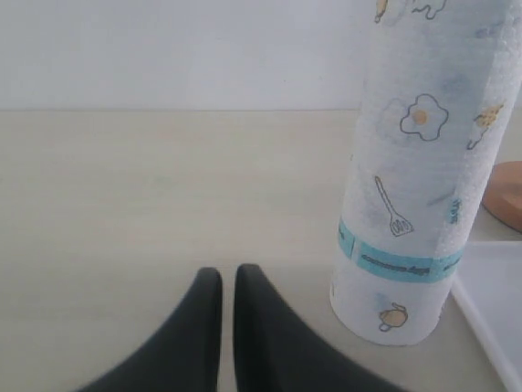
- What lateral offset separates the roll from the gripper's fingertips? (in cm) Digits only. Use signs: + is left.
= -10.4
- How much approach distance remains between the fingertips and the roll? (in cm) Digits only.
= 13.8
